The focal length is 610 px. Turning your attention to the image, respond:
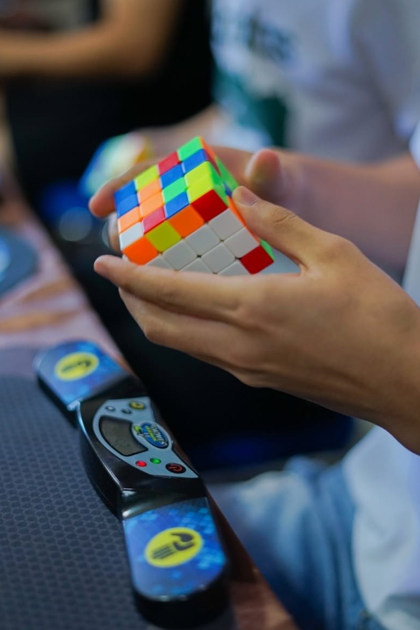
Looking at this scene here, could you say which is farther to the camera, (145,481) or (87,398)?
(87,398)

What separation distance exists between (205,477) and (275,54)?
73 centimetres

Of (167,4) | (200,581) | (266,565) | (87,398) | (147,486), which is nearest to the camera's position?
(200,581)

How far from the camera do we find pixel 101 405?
0.44 meters

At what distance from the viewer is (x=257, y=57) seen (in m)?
0.91

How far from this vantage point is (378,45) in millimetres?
752

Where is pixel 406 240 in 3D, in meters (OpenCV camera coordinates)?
(0.21, -0.08, 0.65)

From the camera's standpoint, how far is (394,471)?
55cm

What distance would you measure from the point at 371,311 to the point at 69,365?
0.84 ft

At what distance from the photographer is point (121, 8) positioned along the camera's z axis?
5.15ft

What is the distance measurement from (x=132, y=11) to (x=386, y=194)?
3.84 ft

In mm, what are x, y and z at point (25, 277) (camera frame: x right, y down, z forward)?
(-206, -42, 684)

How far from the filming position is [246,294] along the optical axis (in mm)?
350

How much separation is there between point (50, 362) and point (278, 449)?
453 millimetres

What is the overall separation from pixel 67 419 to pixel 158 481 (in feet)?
0.39

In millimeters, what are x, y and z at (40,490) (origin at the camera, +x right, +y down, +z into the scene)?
(-109, 113, 395)

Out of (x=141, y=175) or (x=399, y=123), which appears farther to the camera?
(x=399, y=123)

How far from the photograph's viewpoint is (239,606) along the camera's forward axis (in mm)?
339

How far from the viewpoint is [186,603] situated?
0.31m

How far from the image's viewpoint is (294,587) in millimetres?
540

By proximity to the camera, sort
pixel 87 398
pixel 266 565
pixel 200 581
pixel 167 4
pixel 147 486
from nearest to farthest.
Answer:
pixel 200 581 < pixel 147 486 < pixel 87 398 < pixel 266 565 < pixel 167 4

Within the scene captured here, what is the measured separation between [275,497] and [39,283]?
339 millimetres

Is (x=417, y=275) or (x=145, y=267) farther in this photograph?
(x=417, y=275)
